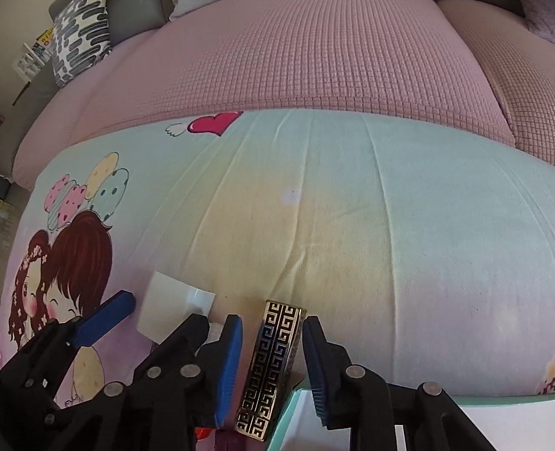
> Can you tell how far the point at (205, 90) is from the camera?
26.7 centimeters
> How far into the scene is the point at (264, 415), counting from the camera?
10.9 centimeters
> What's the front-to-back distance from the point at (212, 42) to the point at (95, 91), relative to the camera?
17.3 centimeters
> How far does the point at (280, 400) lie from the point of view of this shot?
11.4 centimeters
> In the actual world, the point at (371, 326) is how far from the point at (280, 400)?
6.3 centimeters
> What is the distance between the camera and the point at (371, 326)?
12.4 centimeters
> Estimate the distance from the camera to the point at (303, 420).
11.0 centimeters
